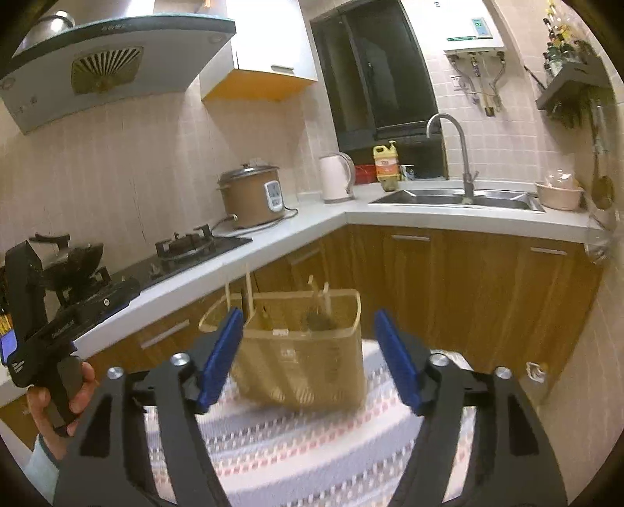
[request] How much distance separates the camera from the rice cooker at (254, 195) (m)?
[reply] ~0.899 meters.
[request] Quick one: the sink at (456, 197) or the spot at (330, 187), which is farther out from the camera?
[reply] The spot at (330, 187).
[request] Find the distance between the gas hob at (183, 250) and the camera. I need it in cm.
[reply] ~73.8 centimeters.
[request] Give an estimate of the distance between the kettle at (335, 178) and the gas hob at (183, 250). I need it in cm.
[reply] ~75.5 centimeters.
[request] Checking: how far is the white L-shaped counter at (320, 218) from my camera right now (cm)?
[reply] ~85.5 centimeters.
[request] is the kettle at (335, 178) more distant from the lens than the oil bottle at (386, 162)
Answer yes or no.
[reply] No.
